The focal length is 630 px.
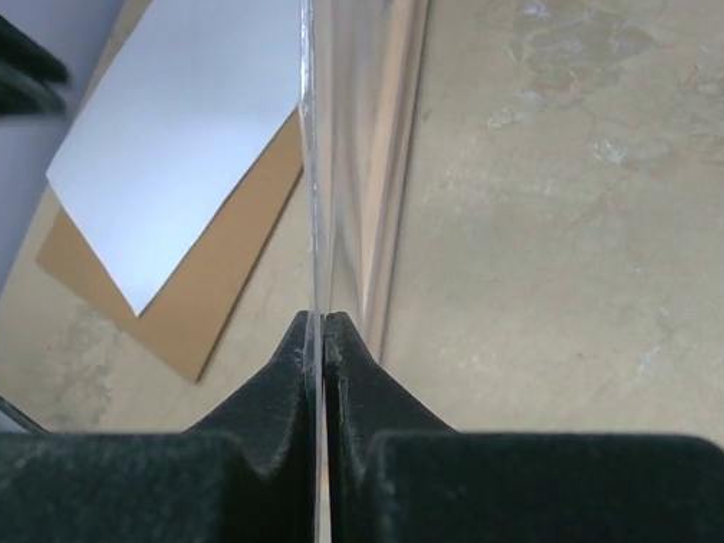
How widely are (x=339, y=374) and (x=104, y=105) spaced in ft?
2.301

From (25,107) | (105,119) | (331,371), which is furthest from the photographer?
(105,119)

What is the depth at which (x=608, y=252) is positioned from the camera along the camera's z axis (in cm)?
38.8

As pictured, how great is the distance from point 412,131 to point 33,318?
0.466 m

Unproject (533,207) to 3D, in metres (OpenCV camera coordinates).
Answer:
(0.113, -0.043, 0.419)

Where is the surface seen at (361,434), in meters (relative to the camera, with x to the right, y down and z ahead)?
(0.000, 0.020, 0.077)

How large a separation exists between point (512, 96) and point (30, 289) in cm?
55.1

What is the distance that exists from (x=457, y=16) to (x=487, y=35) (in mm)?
35

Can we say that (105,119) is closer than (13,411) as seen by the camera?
No

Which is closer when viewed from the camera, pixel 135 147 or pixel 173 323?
pixel 173 323

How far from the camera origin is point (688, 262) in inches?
14.37

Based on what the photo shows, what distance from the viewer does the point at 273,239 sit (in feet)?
1.712

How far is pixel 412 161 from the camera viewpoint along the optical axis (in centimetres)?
47.5

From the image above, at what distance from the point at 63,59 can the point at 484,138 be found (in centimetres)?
57.7

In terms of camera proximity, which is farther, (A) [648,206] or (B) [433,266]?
(B) [433,266]

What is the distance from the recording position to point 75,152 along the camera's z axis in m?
0.707

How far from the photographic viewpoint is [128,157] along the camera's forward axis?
0.653 metres

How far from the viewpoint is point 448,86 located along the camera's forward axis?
478 mm

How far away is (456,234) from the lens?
0.442 metres

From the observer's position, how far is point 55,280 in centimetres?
66.1

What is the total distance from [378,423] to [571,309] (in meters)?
0.331

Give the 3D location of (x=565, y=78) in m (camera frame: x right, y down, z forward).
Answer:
(0.139, -0.133, 0.433)

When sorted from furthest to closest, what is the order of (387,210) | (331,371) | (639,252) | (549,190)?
(387,210) > (549,190) > (639,252) > (331,371)
